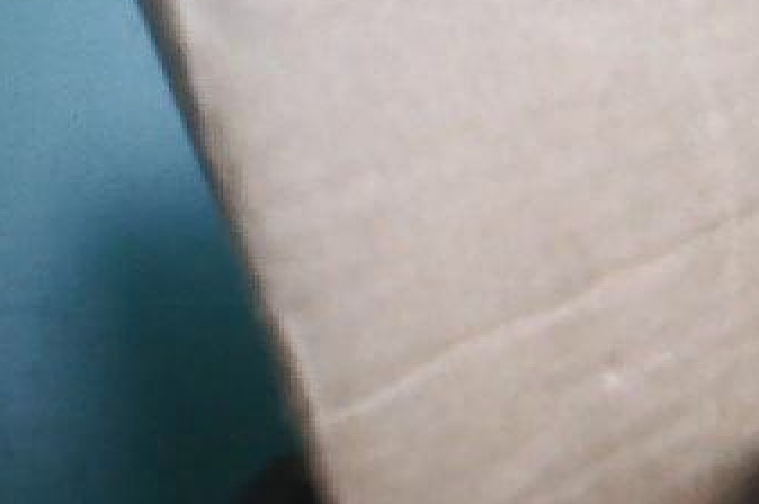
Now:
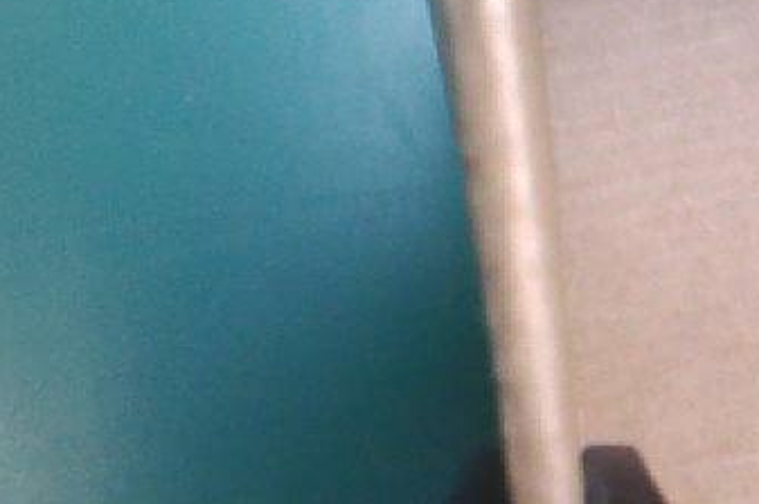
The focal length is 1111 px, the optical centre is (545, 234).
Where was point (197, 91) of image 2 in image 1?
out of view
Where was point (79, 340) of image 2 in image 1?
out of view
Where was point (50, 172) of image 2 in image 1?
out of view
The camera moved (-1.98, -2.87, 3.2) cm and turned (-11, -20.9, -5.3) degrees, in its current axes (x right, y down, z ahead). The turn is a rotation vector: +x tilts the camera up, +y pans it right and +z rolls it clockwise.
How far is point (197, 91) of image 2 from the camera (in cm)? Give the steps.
Match in image 1: out of view, so can't triangulate
Estimated depth ≈ 24.8 cm
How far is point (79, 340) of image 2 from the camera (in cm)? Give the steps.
Match in image 1: out of view, so can't triangulate
Estimated depth ≈ 24.5 cm
